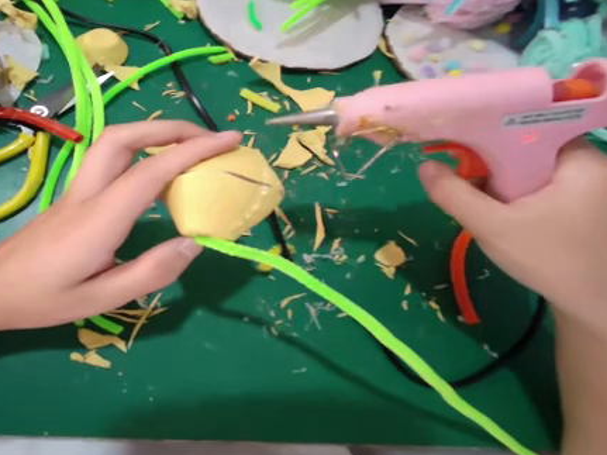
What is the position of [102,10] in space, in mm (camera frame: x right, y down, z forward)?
(-136, -202, 282)

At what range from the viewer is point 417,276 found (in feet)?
1.023

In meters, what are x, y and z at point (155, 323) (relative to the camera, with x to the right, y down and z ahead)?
(-0.077, 0.067, 0.236)

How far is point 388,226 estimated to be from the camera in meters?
0.316

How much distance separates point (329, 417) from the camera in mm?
262

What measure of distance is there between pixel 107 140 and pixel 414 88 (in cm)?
11.5

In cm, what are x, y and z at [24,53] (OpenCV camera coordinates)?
(-17.0, -14.5, 24.2)

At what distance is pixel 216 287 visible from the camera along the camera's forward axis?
25.5 centimetres

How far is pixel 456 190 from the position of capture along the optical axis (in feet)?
0.767

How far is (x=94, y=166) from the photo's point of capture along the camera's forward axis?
154 millimetres

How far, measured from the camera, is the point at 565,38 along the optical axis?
0.361 metres

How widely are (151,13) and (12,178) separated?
188mm

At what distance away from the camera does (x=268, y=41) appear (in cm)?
31.7

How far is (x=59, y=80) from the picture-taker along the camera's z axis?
0.250m
